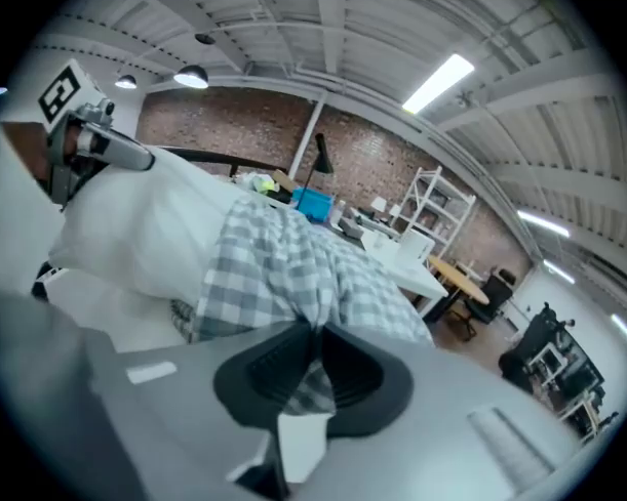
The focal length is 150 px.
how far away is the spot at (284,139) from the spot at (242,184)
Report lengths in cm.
Best guess: 246.5 centimeters.

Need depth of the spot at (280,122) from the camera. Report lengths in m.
Depth: 2.384 meters.

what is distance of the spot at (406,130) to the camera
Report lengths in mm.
2105 millimeters.

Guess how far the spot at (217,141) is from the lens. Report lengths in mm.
2621 millimeters from the camera.

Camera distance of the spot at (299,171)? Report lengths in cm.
That's 271.8 centimeters.

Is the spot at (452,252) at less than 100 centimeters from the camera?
nope

